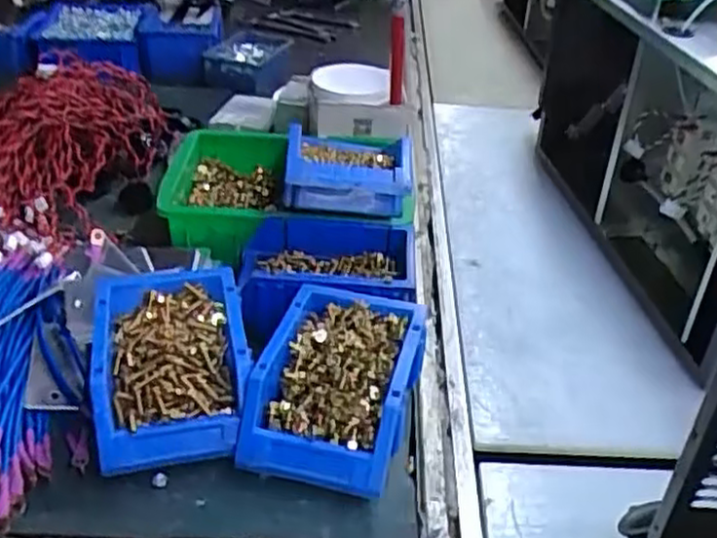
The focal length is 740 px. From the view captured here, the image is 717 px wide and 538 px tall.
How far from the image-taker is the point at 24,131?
2.426ft

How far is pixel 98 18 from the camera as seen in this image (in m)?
1.116

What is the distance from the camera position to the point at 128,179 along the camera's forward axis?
0.822 meters

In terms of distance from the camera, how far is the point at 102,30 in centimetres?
110.5

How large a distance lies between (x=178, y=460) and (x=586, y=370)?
0.358 m

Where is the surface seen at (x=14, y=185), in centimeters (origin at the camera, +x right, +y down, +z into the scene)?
(-32.8, -8.0, 72.1)

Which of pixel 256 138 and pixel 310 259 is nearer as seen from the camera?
pixel 310 259

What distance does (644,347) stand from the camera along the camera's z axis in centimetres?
66.8

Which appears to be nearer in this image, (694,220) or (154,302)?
(154,302)

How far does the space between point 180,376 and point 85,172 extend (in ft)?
1.105

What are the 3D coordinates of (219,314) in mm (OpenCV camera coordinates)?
(-107, 35, 575)

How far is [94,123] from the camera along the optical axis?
2.560 feet

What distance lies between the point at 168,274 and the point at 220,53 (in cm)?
53.4

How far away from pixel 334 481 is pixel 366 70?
19.63 inches

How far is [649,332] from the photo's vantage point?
681 millimetres

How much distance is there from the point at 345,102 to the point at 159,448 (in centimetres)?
43.3

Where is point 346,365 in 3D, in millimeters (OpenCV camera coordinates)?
(-9, 70, 535)

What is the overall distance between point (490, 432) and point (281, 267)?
232 mm

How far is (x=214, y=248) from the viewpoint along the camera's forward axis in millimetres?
695

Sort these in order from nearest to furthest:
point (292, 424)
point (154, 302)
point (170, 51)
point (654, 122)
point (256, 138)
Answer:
1. point (292, 424)
2. point (154, 302)
3. point (654, 122)
4. point (256, 138)
5. point (170, 51)

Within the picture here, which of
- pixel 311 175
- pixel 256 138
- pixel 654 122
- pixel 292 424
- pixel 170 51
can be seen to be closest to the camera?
pixel 292 424

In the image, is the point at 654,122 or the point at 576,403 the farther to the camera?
the point at 654,122

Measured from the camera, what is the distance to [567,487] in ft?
1.836
